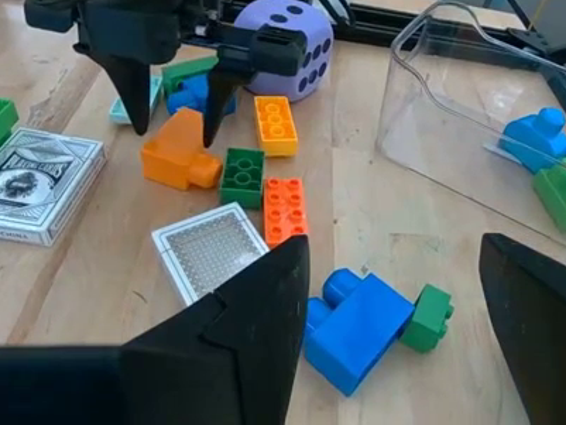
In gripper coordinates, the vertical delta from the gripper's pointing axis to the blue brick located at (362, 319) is 5 inches down.
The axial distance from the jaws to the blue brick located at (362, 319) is 5 inches.
